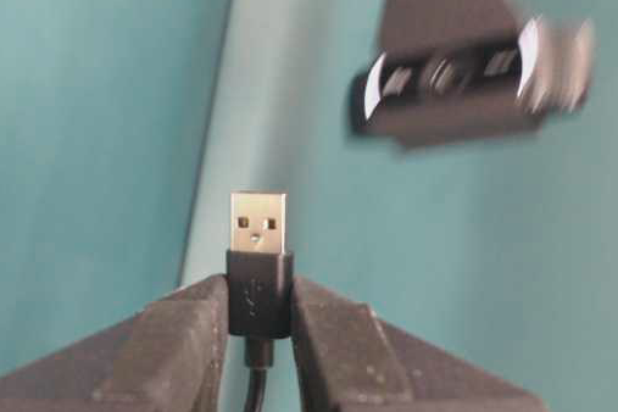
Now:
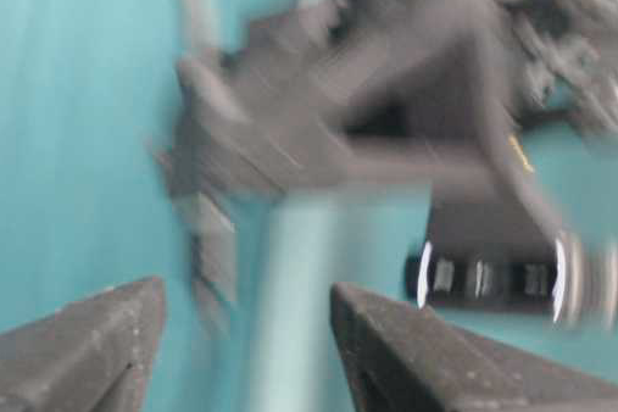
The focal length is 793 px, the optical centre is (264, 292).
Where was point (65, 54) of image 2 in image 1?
out of view
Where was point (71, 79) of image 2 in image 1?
out of view
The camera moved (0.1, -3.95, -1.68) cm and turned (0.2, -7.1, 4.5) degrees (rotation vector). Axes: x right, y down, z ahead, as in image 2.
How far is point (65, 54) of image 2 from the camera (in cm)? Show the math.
Match in image 1: out of view, so can't triangulate
Estimated depth ≈ 38.5 cm
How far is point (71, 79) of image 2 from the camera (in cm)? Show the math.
Match in image 1: out of view, so can't triangulate
Estimated depth ≈ 39.1 cm
